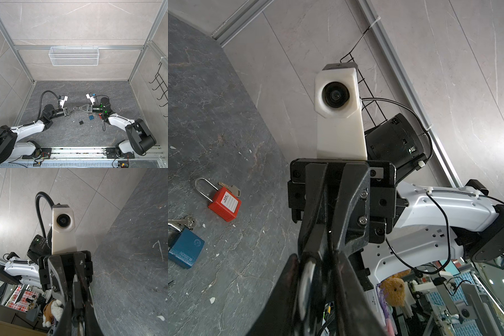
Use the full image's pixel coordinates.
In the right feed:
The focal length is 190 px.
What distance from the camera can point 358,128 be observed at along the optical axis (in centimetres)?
16.2

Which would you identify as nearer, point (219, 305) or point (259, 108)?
point (219, 305)

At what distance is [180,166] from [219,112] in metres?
0.206

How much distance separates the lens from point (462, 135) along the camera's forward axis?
66.9 centimetres

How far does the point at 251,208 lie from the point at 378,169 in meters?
0.321

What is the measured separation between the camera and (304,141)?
71.9cm

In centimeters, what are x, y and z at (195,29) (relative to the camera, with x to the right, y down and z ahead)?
(-41.3, -38.0, 49.4)

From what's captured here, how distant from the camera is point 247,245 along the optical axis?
34.4cm

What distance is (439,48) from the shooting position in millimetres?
614

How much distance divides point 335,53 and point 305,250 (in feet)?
2.260

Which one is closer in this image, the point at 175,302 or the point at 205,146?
the point at 175,302

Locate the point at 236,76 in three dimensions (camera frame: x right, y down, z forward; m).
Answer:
(-0.349, -0.300, 0.609)

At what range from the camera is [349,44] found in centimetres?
62.8

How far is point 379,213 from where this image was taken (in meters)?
0.180

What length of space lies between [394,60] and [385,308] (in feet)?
2.734

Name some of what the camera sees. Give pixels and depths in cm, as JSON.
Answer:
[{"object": "blue padlock", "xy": [184, 248], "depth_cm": 22.9}, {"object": "red padlock", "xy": [224, 204], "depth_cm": 30.9}]

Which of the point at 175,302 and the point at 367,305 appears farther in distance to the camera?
the point at 175,302

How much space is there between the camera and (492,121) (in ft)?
2.140
